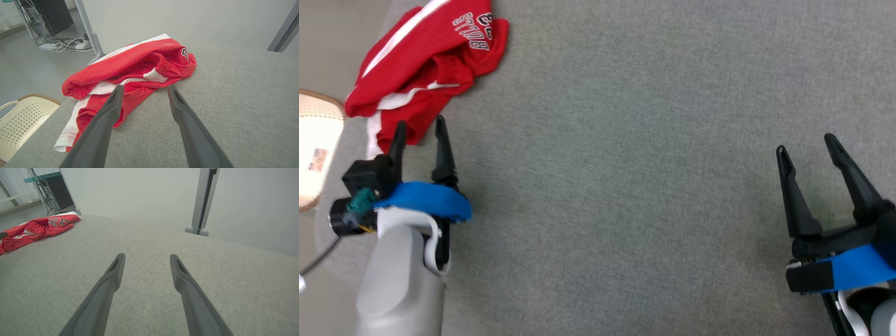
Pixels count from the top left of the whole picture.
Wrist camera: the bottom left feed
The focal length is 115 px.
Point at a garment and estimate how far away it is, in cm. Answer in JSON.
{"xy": [35, 229], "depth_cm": 31.3}
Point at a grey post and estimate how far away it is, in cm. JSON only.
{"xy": [202, 201], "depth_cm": 48.5}
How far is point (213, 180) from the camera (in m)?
0.423
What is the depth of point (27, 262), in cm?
24.8
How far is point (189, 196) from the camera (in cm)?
49.7
